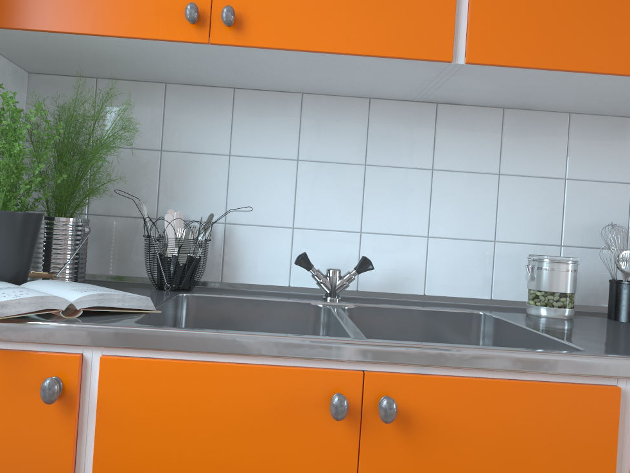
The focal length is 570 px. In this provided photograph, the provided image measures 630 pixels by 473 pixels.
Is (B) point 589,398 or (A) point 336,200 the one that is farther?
(A) point 336,200

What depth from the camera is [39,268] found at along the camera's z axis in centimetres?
130

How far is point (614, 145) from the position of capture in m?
1.62

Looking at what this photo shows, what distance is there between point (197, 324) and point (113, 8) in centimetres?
73

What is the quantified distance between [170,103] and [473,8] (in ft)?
2.64

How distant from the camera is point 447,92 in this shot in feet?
4.84

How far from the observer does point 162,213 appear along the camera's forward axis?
1534mm

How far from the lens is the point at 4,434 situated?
0.86 m

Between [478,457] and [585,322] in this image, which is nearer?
[478,457]

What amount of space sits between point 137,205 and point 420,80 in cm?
76

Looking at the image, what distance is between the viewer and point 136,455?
0.87m

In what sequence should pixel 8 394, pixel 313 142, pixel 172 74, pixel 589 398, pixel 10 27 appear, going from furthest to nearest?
pixel 313 142
pixel 172 74
pixel 10 27
pixel 589 398
pixel 8 394

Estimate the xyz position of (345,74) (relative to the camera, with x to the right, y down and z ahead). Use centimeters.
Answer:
(7, -39, 136)

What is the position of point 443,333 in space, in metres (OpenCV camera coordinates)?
(0.32, 0.24, 1.41)

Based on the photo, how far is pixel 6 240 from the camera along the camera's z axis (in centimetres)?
105

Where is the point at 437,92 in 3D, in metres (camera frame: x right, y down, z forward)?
(0.32, -0.37, 1.48)

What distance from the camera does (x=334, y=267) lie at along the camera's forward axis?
61.7 inches

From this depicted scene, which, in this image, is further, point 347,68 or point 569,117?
point 569,117

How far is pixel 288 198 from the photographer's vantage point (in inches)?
61.3

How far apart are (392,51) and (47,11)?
2.39 feet

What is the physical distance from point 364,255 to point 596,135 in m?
0.73

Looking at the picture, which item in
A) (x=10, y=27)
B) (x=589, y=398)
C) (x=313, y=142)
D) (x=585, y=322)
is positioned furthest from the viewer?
(x=313, y=142)

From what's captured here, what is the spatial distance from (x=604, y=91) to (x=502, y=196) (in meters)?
0.36
